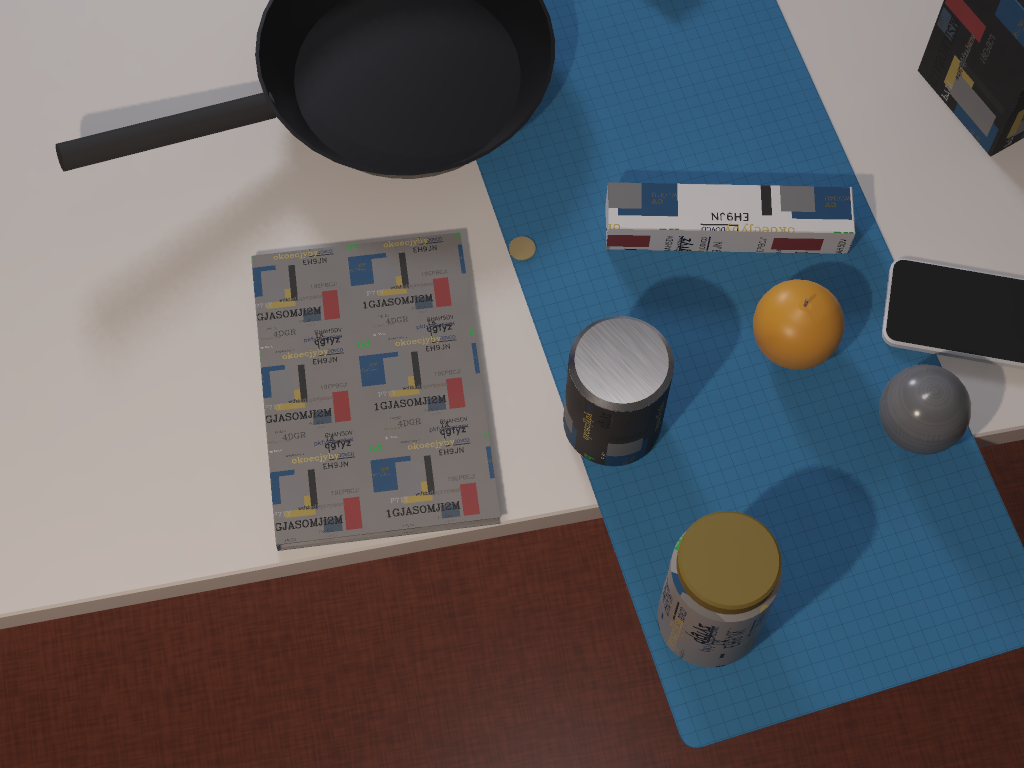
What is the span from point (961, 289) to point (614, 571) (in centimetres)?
66.3

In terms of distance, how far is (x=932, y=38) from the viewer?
4.843 feet

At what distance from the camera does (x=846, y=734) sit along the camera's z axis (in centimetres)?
190.9

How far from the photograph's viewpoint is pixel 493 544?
6.533ft

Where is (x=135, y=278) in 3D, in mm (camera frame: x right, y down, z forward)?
(-294, -82, 1433)

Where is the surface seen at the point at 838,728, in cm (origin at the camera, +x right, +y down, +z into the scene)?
(34.0, 35.8, 191.2)

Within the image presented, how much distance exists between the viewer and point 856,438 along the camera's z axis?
4.534ft

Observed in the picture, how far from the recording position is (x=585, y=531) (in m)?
2.00

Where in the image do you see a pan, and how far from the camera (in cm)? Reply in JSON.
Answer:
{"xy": [375, 84], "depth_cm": 150.4}

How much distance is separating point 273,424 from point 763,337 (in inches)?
14.61

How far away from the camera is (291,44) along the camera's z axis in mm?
1508

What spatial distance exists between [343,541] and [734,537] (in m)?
0.30

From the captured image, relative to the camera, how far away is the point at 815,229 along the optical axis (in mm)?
1417

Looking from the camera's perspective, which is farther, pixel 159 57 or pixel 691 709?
pixel 159 57

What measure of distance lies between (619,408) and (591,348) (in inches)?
1.91

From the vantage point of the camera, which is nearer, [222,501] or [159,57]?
[222,501]

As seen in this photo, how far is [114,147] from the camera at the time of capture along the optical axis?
1.41m

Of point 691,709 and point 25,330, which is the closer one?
point 691,709

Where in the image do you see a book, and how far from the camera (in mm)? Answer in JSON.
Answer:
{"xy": [372, 392], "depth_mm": 1380}
